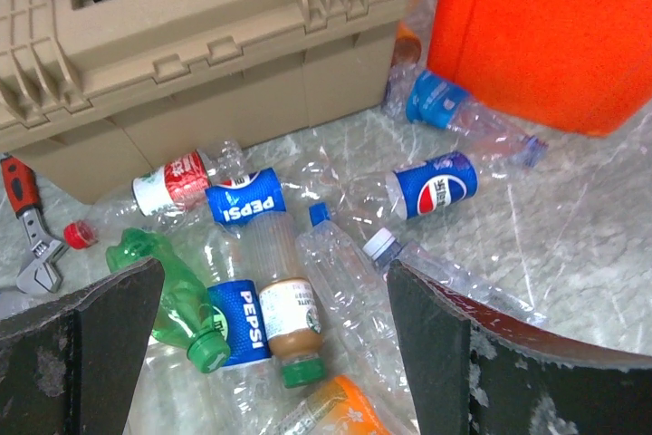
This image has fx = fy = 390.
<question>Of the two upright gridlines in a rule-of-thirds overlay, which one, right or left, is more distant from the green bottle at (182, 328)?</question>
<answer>Right</answer>
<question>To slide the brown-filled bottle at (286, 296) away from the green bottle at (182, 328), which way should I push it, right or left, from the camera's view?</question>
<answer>Right</answer>
